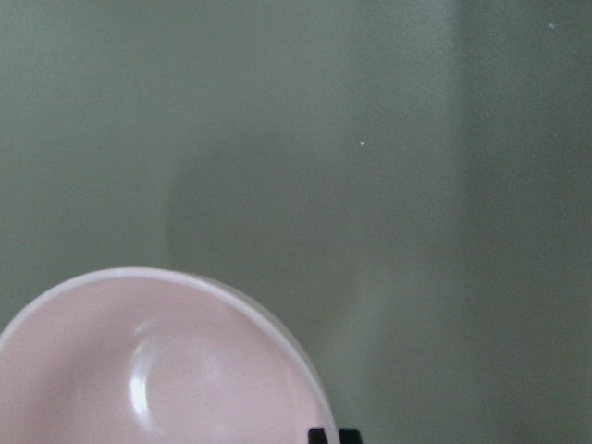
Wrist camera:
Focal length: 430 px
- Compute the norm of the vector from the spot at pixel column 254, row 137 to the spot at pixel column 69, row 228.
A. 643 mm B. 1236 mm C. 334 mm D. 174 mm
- D
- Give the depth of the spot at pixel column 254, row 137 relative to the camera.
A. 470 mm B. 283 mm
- B
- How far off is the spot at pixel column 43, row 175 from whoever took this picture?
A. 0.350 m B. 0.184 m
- A
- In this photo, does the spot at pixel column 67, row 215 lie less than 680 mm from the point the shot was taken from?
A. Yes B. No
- A
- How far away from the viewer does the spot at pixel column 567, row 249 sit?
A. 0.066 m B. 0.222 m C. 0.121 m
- B
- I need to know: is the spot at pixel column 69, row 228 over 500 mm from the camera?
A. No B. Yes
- A
